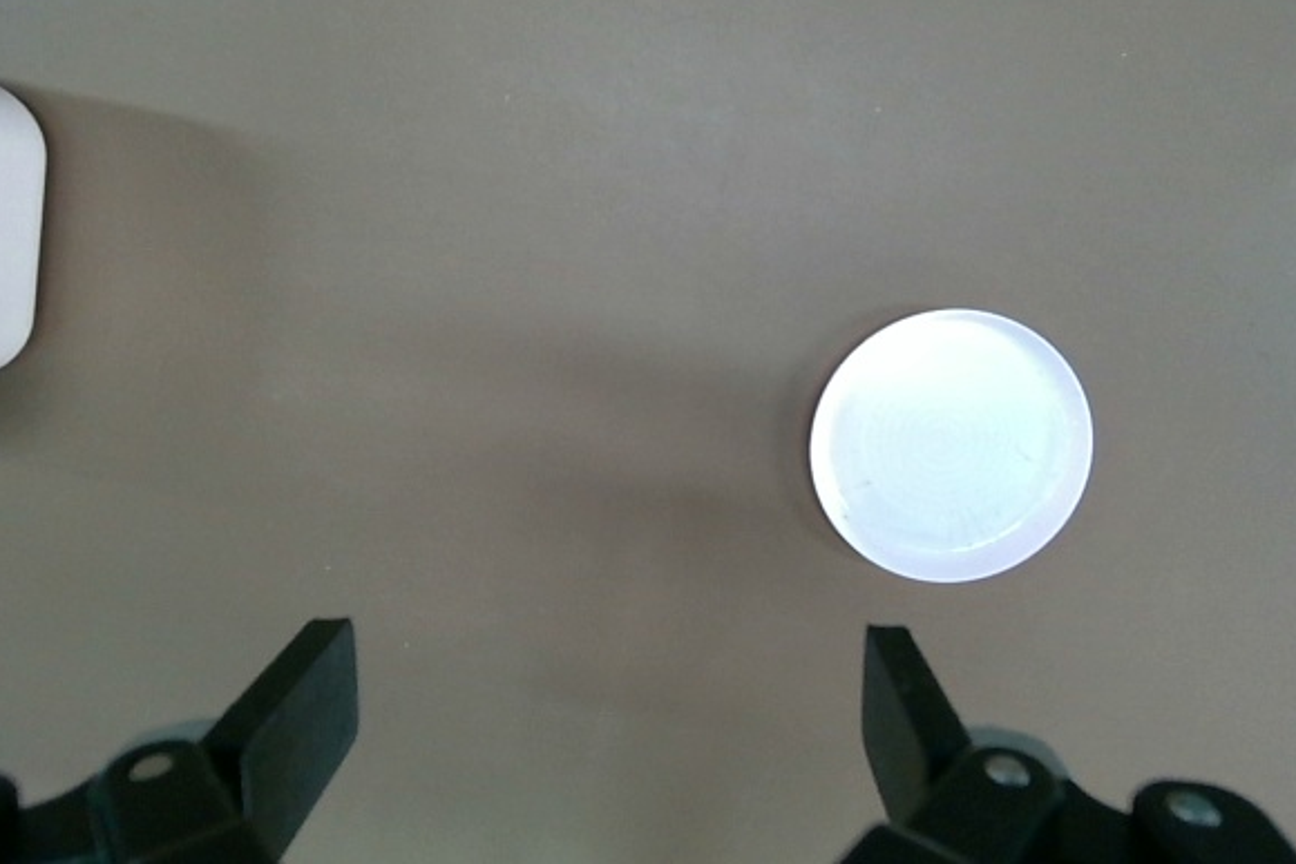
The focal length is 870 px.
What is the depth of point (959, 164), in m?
0.566
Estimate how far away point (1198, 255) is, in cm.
57.0
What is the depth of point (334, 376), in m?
0.596
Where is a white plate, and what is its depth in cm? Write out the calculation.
Location: (950, 438)
Edge pixels: (810, 446), (1091, 446)
Span in pixels = 1091 - 810 = 281 px
Real span ~ 18.9 cm
Depth = focal length * real span / span in pixels = 870 * 18.9 / 281 = 58.5 cm
